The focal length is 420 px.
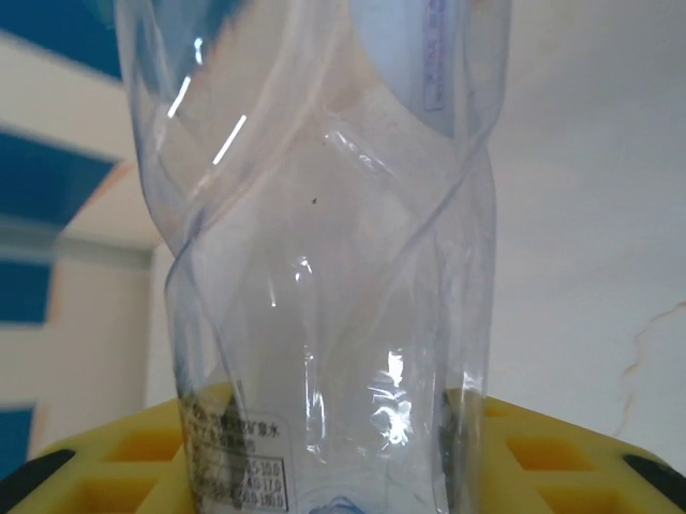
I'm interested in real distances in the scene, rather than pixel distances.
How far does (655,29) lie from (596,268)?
13.0 cm

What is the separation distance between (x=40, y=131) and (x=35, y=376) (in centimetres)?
36.9

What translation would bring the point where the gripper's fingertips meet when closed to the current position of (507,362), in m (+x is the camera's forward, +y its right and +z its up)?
(0.154, 0.097, -0.029)

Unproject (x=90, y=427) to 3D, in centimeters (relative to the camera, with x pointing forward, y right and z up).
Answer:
(61.2, -36.8, -25.1)

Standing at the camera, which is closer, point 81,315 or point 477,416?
point 477,416

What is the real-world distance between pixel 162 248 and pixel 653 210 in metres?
0.64

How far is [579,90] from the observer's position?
0.797 feet

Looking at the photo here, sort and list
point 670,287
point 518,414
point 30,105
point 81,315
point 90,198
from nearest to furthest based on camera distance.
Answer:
point 518,414, point 670,287, point 30,105, point 90,198, point 81,315

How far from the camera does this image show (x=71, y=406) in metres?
0.60

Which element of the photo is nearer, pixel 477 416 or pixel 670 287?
pixel 477 416

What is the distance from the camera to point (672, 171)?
0.20m

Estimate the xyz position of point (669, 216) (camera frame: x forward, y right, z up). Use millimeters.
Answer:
(203, 160, 20)

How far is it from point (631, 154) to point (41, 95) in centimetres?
44.1

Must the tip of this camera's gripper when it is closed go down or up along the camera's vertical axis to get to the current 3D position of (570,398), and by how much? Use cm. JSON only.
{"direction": "down", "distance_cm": 4.1}

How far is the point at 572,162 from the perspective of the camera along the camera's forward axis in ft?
0.78

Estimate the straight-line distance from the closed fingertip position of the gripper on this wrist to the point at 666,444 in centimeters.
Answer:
18.3

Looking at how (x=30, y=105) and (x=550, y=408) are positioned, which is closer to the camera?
(x=550, y=408)

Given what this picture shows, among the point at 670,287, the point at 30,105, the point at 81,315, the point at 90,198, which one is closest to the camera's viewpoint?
the point at 670,287

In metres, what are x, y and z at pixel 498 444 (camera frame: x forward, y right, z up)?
(0.066, 0.025, -0.030)

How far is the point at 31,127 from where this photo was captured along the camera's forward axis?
39.6 cm

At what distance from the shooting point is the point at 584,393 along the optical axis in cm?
21.7

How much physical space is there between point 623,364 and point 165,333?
563 mm

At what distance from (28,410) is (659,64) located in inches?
29.74

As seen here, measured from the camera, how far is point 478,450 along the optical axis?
0.07 m

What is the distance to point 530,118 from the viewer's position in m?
0.26

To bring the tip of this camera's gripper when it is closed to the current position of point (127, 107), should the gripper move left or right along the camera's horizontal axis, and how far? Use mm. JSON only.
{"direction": "left", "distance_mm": 196}

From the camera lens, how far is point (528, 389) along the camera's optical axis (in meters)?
0.24
